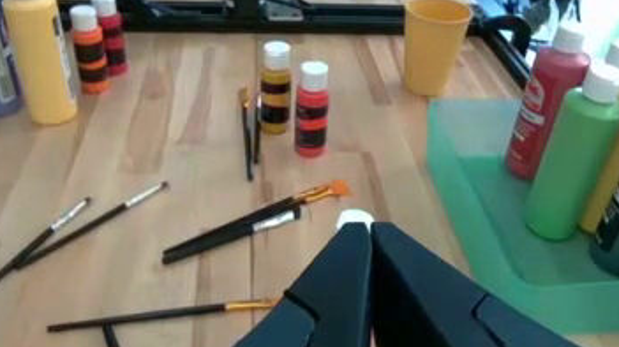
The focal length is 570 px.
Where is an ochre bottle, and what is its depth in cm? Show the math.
Position in the image: (275, 60)
Opposite edges: (275, 41), (275, 132)
Size in the image = 132 - 41 = 91 px
Actual size ≈ 10.0 cm
Distance = focal length * actual size / size in the image = 570 * 10.0 / 91 = 62.6 cm
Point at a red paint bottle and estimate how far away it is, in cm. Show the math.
Position in the image: (311, 131)
Opposite edges: (307, 157), (315, 62)
Size in the image = sqrt((315 - 307)^2 + (157 - 62)^2) = 95 px
Actual size ≈ 10.0 cm
Distance = focal length * actual size / size in the image = 570 * 10.0 / 95 = 60.0 cm
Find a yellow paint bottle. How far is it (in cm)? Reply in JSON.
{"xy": [36, 32], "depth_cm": 55.8}
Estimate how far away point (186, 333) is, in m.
0.409
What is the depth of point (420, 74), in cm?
70.4
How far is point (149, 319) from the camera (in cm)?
41.7
